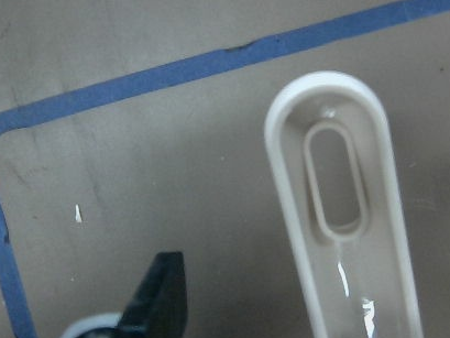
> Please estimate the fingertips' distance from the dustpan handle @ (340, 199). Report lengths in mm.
66 millimeters
